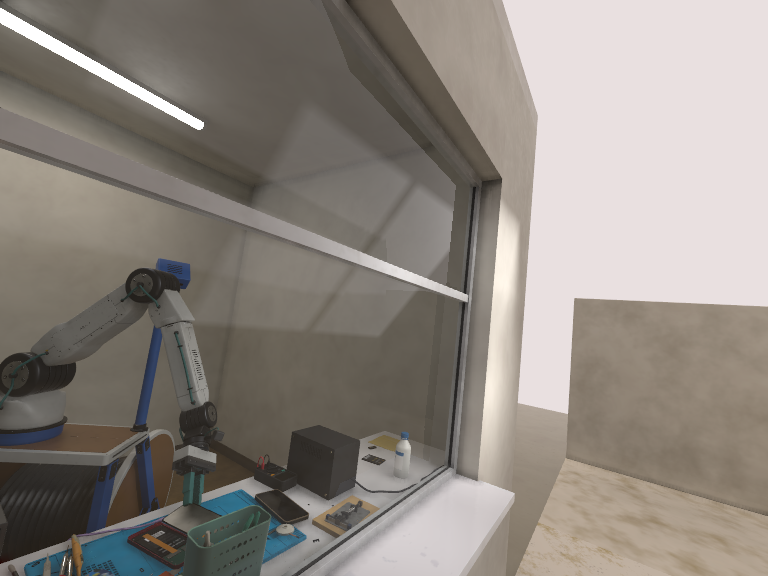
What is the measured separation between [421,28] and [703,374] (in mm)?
4315

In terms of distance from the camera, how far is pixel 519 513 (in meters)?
2.509

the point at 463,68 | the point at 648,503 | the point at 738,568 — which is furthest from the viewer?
the point at 648,503

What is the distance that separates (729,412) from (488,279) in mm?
3676

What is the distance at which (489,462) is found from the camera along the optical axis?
4.466 ft

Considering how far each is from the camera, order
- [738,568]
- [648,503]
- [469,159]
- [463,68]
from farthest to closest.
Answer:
1. [648,503]
2. [738,568]
3. [469,159]
4. [463,68]

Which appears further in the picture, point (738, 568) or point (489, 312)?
point (738, 568)

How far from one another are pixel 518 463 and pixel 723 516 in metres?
1.646

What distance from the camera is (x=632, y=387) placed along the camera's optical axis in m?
3.639

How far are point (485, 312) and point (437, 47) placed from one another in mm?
902

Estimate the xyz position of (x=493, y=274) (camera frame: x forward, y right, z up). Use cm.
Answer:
(133.4, 44.2, 5.4)

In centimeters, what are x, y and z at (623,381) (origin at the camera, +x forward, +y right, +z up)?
(369.1, 267.3, -104.4)

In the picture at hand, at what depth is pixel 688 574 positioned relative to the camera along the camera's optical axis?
202.4cm

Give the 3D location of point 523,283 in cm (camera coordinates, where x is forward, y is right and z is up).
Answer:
(176.6, 74.5, 2.4)

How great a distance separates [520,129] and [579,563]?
8.288 feet

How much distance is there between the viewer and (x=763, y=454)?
303.8 centimetres

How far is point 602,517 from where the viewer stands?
2.594 m

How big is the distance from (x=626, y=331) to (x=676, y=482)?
153.6 centimetres

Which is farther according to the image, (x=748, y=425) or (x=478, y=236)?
(x=748, y=425)

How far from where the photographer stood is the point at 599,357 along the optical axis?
12.629 feet

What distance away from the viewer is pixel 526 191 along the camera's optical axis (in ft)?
5.748

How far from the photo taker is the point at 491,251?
1.353 meters

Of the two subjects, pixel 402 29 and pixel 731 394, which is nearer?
pixel 402 29
